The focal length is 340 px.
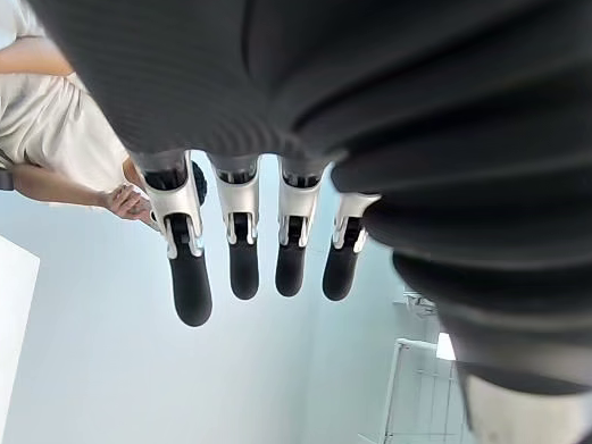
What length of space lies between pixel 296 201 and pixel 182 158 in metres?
0.05

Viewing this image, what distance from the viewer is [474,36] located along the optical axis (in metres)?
0.05

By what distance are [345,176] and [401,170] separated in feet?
0.04

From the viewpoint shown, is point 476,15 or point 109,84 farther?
point 109,84

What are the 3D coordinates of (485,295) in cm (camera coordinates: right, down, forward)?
(3.5, 1.4, 6.3)

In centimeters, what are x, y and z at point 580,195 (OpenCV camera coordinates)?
(4.8, -0.4, 6.0)

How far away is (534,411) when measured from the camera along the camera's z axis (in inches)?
2.96

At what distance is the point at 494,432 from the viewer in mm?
82

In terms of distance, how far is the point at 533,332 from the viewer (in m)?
0.06

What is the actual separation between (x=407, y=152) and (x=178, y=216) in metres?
0.09

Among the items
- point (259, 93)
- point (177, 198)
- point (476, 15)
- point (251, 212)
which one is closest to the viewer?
point (476, 15)

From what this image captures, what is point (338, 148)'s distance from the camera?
74 mm

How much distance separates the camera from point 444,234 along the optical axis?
63 mm

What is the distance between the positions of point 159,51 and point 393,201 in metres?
0.05

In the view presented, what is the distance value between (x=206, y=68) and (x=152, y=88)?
0.01 metres

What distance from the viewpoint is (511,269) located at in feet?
0.21

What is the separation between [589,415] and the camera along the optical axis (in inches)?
2.78

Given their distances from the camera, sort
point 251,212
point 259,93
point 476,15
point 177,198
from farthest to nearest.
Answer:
point 251,212, point 177,198, point 259,93, point 476,15

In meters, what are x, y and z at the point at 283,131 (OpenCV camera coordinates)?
(-0.003, -0.020, 0.078)

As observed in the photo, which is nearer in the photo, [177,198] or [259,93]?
[259,93]

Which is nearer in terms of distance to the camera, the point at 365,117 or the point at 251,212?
the point at 365,117

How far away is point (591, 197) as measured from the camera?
0.194ft
